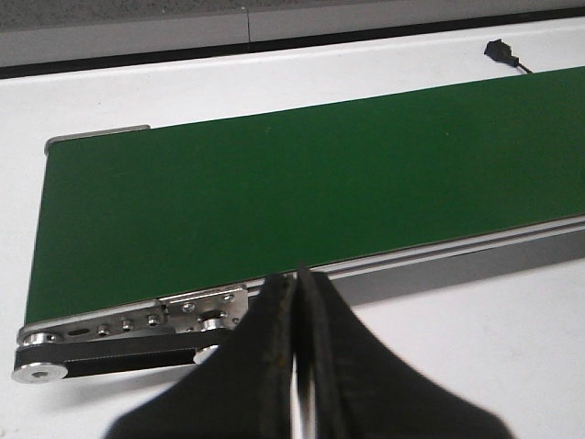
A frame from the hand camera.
### Compared with the surface at (278, 19), is the surface at (306, 295) closer to the camera?
A: No B: Yes
B

### Tell me the distance from the viewpoint to the surface at (352, 135).
A: 0.709 m B: 0.356 m C: 0.179 m D: 1.410 m
B

### which is deeper the surface at (178, 229) or the surface at (103, 106)
A: the surface at (103, 106) B: the surface at (178, 229)
A

### How far into the scene is the surface at (0, 282), counting from the camera?
A: 0.355 m B: 0.613 m
A

